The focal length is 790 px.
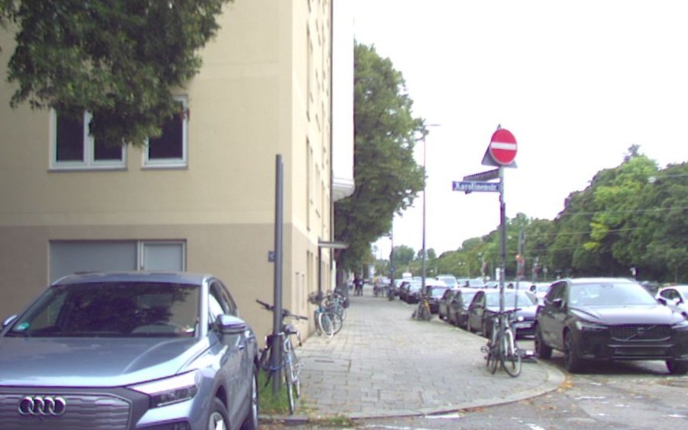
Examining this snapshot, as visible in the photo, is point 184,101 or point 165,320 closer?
point 165,320

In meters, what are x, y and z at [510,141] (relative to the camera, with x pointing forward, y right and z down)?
(13.88, 2.71, -1.17)

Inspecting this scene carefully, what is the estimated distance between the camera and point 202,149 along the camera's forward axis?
1532 cm

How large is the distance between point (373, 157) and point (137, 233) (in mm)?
39226

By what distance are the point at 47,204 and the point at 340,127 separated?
28.1 metres

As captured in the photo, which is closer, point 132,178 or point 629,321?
point 629,321

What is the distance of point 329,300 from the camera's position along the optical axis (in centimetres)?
2132

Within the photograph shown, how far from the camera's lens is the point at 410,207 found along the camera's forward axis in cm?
5843

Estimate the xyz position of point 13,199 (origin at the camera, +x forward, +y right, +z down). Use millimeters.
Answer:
(15237, -6689, -336)

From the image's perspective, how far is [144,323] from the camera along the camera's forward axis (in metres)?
6.98

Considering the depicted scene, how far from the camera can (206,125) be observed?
1530 centimetres

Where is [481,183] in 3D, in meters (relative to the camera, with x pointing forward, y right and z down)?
(13.57, 2.22, -0.48)

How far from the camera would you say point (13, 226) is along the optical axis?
15.2m

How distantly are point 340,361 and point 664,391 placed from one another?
4766mm

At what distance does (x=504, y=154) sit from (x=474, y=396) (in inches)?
186

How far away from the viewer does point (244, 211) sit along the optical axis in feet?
49.8

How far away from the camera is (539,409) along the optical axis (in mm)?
9616

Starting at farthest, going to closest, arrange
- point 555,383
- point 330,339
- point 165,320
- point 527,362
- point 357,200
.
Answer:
point 357,200
point 330,339
point 527,362
point 555,383
point 165,320

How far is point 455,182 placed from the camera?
13.4 meters

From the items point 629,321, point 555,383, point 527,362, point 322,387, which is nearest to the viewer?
point 322,387

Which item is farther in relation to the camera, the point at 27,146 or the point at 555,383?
the point at 27,146

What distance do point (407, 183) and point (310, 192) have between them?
102 ft

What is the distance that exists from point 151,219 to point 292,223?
2773 millimetres
